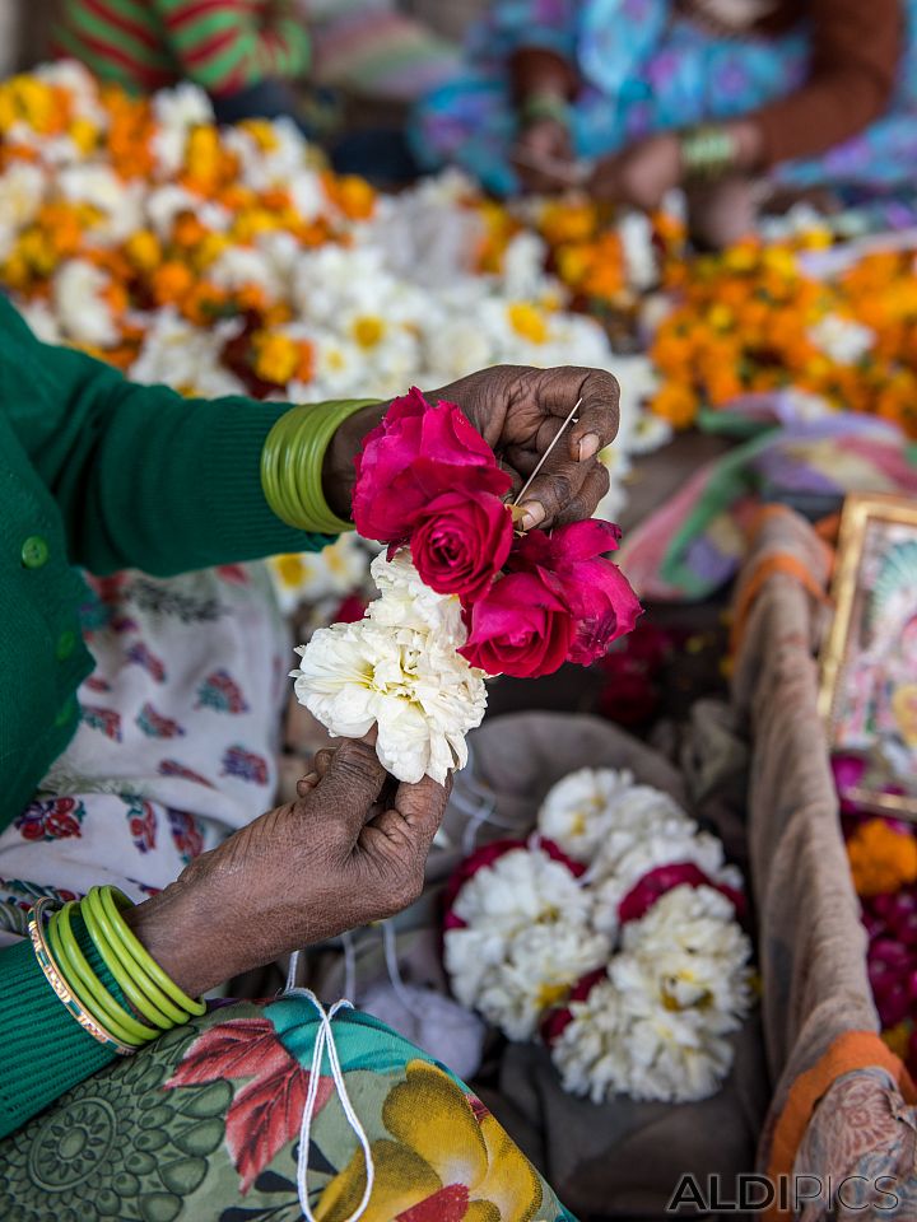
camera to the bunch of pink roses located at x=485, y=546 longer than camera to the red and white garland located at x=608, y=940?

No.

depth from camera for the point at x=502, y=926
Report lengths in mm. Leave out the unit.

1024

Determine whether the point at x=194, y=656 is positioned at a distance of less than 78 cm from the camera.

No.

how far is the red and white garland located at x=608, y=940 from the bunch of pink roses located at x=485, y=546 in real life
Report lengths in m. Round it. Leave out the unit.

0.42

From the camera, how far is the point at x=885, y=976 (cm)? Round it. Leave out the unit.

103

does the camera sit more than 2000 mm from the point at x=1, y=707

No.

